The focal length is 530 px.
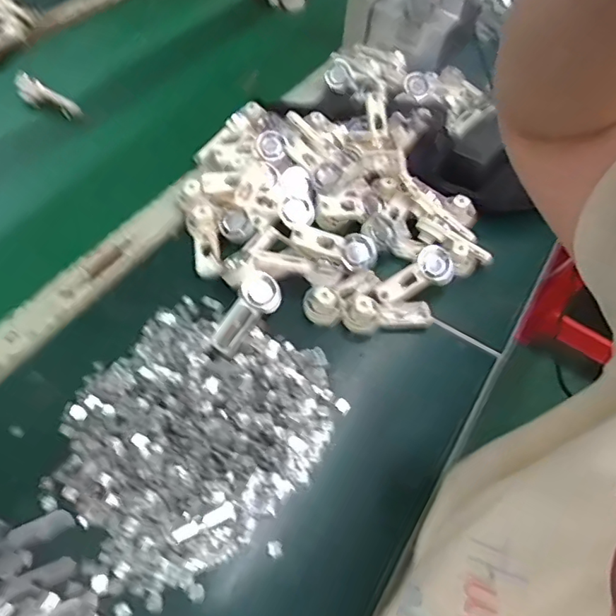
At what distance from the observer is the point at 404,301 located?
1.918 feet

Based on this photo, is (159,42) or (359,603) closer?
(359,603)

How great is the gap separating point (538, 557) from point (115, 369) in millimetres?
392

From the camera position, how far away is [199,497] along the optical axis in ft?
1.49

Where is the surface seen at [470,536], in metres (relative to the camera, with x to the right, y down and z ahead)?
(0.088, 0.124, 0.288)

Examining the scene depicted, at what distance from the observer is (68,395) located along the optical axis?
49.9cm

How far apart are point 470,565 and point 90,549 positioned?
0.30m

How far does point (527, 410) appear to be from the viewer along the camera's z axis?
0.63 m

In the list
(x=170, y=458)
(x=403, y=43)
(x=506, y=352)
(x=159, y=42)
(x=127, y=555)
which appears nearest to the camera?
(x=127, y=555)

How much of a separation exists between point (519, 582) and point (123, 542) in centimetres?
31.0

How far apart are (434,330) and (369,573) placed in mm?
254

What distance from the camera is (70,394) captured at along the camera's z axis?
49.9 cm

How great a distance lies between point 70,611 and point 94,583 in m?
0.02

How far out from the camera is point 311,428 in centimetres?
50.0

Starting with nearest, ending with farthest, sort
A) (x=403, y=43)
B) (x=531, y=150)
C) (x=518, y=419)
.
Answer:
(x=531, y=150)
(x=518, y=419)
(x=403, y=43)

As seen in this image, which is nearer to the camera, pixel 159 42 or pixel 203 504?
pixel 203 504

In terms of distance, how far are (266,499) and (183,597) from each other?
9.8 cm

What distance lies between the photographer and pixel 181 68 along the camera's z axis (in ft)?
2.36

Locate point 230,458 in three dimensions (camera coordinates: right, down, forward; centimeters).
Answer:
(-6.9, 13.5, 47.2)

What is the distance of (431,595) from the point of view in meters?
0.29

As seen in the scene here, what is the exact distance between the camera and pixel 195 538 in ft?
1.43

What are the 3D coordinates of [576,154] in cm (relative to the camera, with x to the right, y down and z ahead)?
(14.3, -8.2, 28.3)

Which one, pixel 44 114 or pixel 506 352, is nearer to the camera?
pixel 506 352
